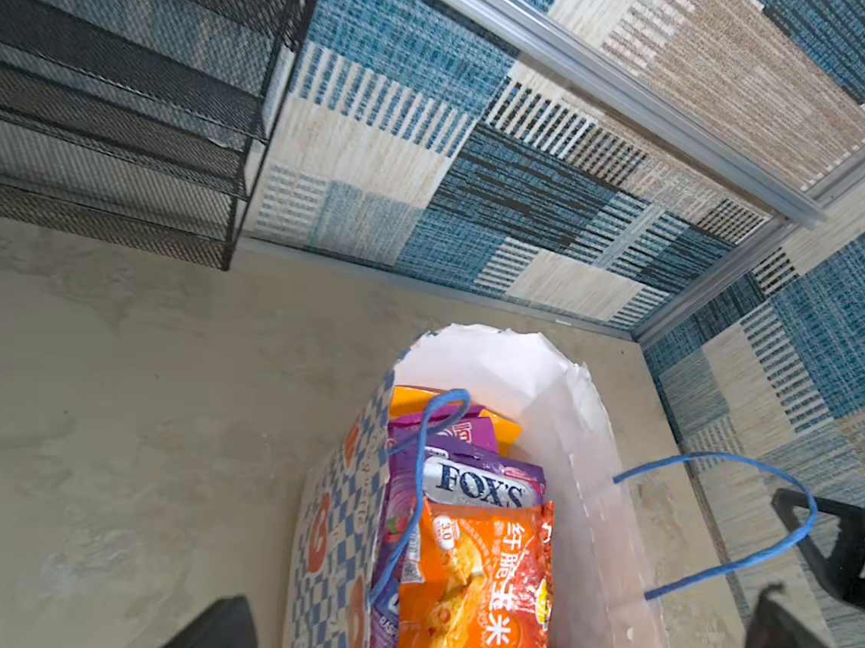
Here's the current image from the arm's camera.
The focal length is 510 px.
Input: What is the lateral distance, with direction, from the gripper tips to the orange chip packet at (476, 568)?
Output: Left by 0.4 inches.
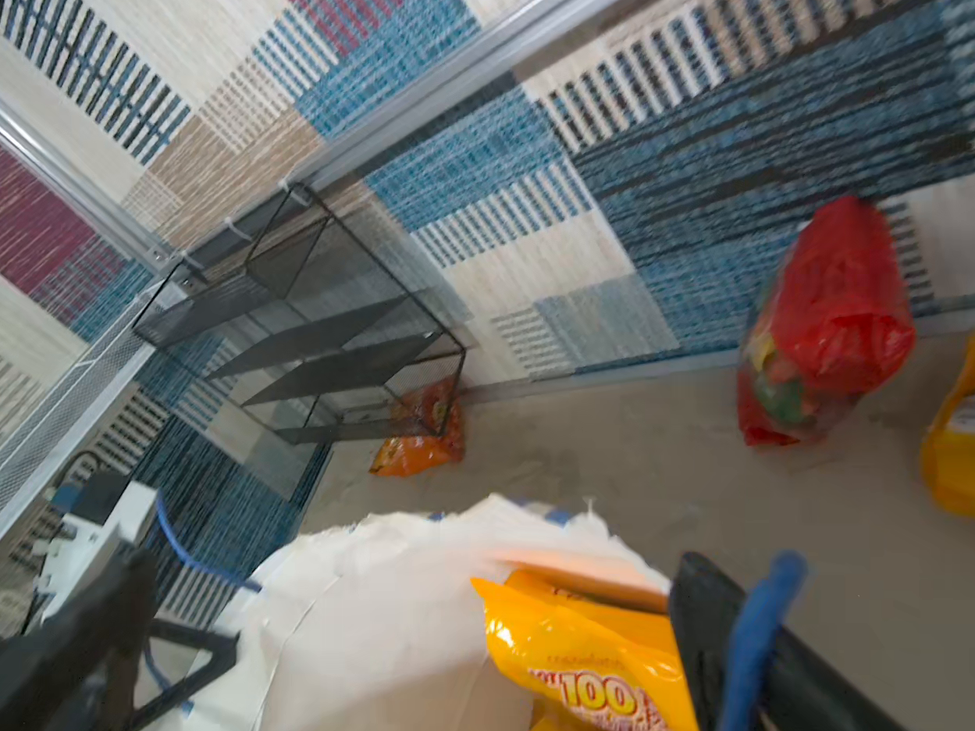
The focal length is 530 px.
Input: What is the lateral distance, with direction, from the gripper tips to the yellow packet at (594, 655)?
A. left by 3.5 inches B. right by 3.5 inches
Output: B.
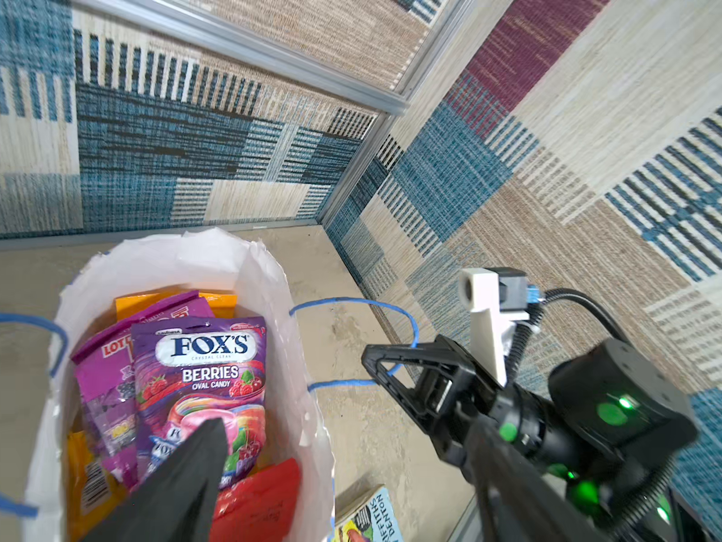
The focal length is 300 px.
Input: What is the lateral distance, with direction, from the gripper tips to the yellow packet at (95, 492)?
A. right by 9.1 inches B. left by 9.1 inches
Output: B.
